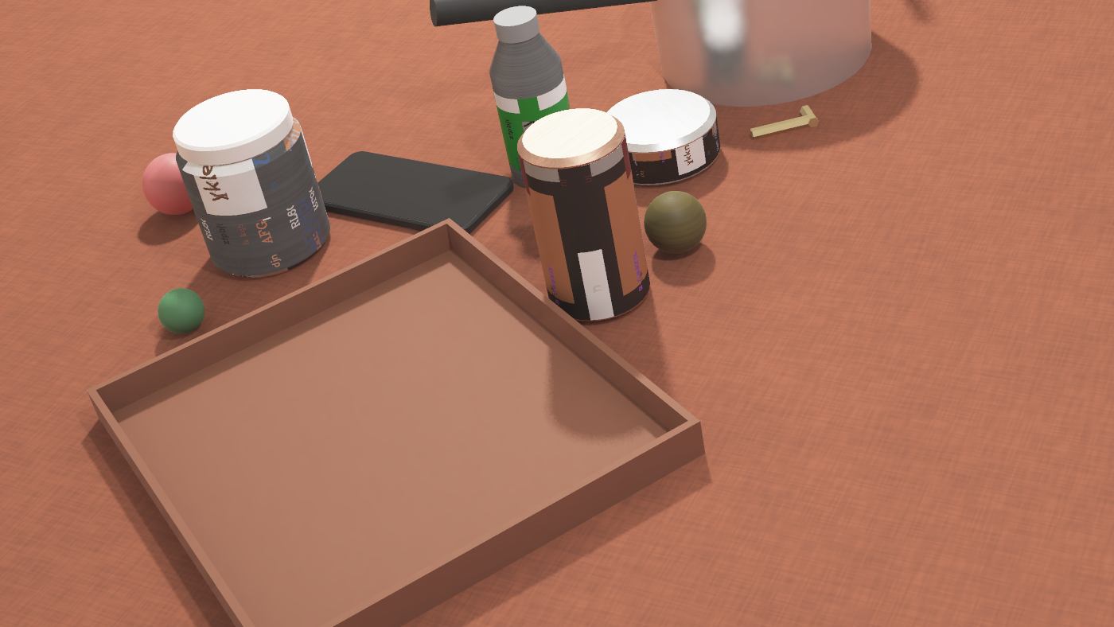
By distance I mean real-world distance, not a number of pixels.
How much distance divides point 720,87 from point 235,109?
358mm

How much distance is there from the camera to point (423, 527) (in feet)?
2.905

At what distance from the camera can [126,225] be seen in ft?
3.995

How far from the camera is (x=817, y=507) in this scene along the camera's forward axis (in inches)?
33.49

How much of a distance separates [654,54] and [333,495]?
0.531m

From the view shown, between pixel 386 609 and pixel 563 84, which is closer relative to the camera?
pixel 386 609

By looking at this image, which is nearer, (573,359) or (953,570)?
(953,570)

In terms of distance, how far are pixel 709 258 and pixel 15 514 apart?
46.0cm

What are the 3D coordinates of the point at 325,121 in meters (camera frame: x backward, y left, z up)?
(-1.300, 0.188, 0.155)

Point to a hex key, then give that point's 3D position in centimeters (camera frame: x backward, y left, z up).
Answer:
[786,125], at (-116.0, -16.6, 13.6)

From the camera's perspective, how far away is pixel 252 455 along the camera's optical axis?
0.962 metres

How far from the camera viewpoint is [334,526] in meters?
0.899

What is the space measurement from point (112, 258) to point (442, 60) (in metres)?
0.335

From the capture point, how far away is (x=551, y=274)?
100.6cm

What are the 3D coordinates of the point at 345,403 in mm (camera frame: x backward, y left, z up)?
(-988, 130, -56)

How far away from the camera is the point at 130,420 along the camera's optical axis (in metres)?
1.012

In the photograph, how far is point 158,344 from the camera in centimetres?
108.0

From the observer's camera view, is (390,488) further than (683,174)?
No
